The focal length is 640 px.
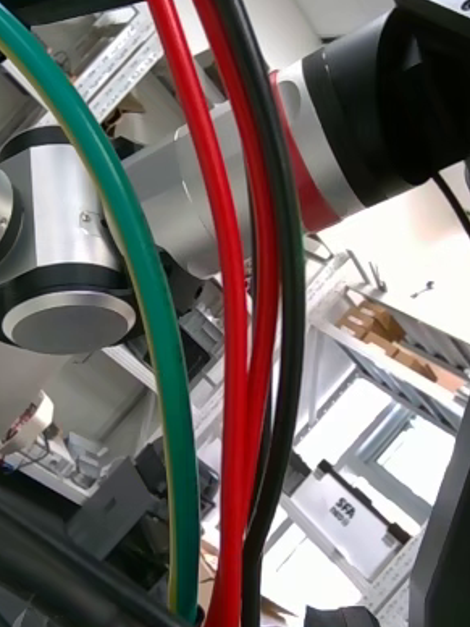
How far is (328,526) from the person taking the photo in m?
2.517

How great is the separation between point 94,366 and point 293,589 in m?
1.401

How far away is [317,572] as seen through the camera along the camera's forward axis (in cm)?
288.0

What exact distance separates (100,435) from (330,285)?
1.411 meters

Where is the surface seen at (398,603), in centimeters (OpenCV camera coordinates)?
(53.7, 95.9, 206.0)

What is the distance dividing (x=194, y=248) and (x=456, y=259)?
2949 millimetres

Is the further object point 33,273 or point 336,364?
point 336,364

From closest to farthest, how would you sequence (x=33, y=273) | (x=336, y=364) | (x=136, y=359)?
1. (x=33, y=273)
2. (x=136, y=359)
3. (x=336, y=364)

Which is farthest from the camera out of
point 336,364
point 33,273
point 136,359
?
point 336,364

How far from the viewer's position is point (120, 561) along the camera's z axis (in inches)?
99.90

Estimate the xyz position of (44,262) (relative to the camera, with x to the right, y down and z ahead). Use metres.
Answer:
(-0.100, -0.027, 0.332)

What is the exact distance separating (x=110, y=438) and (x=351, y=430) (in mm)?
1210

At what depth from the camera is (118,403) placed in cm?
313.4

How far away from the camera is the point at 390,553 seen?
231.0cm

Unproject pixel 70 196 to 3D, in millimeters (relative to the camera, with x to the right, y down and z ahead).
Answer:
(-90, -64, 345)

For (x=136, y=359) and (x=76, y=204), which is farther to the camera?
(x=136, y=359)

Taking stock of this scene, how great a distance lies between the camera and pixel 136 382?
3151 millimetres

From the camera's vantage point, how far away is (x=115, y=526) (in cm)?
254.6

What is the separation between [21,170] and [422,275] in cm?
296.1

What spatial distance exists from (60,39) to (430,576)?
8.939 feet

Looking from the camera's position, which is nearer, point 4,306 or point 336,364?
point 4,306

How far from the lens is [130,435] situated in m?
3.111

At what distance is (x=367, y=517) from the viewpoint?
245.8 cm
